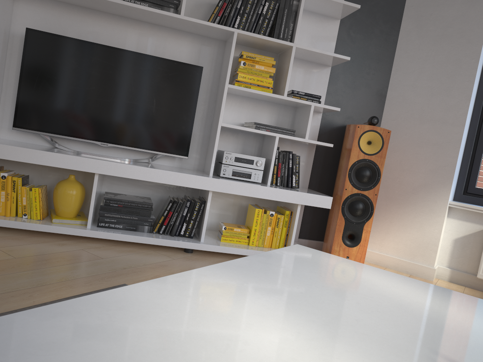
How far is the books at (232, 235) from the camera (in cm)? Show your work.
Edges: (219, 232), (249, 237)
Physical size: about 20.7 cm
Apparent size = sqrt((249 - 219)^2 + (237 - 232)^2) = 30 px
Focal length: about 420 px
Depth = focal length * physical size / apparent size = 420 * 20.7 / 30 = 289.8 cm
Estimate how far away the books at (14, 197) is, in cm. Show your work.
Edges: (17, 174), (11, 216)
Physical size: about 25.9 cm
Apparent size = sqrt((17 - 11)^2 + (216 - 174)^2) = 42 px
Depth = focal length * physical size / apparent size = 420 * 25.9 / 42 = 259.0 cm
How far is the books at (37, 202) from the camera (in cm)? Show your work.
Edges: (37, 185), (37, 219)
Physical size: about 20.7 cm
Apparent size = 219 - 185 = 34 px
Depth = focal length * physical size / apparent size = 420 * 20.7 / 34 = 255.7 cm
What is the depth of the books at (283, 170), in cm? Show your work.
Edges: (283, 150), (281, 186)
Physical size: about 25.3 cm
Apparent size = sqrt((283 - 281)^2 + (186 - 150)^2) = 36 px
Depth = focal length * physical size / apparent size = 420 * 25.3 / 36 = 295.2 cm
